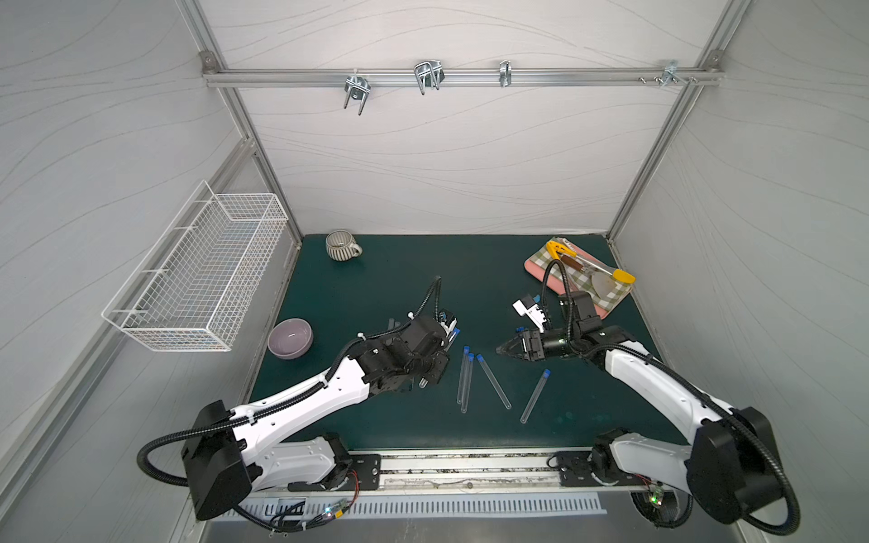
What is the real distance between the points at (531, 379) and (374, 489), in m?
0.457
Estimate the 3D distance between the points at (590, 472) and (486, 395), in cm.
27.8
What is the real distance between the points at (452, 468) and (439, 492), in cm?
5.5
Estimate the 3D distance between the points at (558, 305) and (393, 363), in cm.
36.9
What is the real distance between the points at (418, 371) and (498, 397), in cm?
33.8
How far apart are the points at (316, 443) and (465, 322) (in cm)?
37.0
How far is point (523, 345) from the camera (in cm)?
69.2
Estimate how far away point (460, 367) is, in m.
0.906
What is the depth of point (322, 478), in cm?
61.9
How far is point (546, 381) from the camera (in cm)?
87.7
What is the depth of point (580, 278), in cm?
110.7
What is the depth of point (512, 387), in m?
0.876
